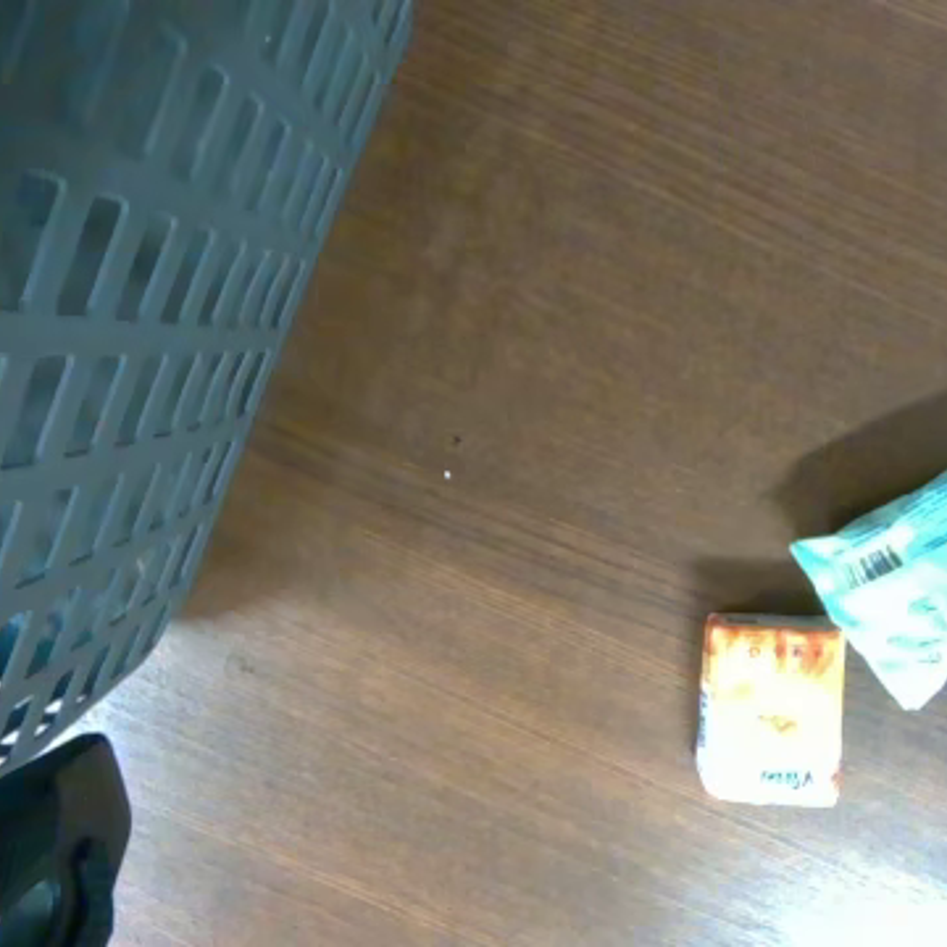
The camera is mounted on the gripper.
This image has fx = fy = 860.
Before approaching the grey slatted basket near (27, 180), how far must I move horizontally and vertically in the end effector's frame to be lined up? Go 95 millimetres left and 53 millimetres up.
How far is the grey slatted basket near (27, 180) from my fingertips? My estimate: 142 millimetres.
